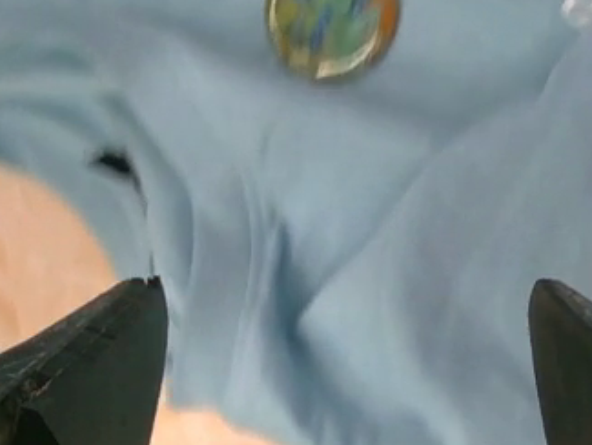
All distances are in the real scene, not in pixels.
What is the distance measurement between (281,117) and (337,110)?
2.1cm

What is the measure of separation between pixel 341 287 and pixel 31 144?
13.8 cm

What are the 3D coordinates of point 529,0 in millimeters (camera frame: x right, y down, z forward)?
(69, -65, 224)

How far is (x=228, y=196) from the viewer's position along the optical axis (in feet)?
0.91

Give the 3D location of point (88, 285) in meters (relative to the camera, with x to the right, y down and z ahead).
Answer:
(-0.078, 0.023, 0.307)

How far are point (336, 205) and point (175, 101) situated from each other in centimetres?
7.1

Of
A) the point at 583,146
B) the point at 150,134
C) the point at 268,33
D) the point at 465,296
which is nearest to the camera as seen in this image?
the point at 583,146

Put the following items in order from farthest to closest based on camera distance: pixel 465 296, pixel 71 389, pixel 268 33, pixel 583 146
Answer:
1. pixel 268 33
2. pixel 465 296
3. pixel 583 146
4. pixel 71 389

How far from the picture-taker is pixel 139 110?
289 millimetres

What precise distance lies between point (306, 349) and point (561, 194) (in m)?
0.10

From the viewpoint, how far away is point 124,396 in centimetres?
12.6

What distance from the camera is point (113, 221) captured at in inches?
11.72

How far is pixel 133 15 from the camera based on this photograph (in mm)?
287

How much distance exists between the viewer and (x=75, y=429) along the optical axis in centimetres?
10.6

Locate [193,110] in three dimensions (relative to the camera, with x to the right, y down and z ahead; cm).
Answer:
(-3.5, -4.0, 27.9)

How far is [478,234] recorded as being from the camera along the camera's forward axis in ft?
0.78

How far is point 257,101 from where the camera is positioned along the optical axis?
0.27 m

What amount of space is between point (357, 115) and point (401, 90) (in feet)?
0.06

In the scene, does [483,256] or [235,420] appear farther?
[235,420]

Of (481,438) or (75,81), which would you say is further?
(75,81)

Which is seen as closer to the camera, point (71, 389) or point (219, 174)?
point (71, 389)

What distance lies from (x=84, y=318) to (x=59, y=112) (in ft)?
0.66

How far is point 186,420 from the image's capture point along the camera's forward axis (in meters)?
0.29
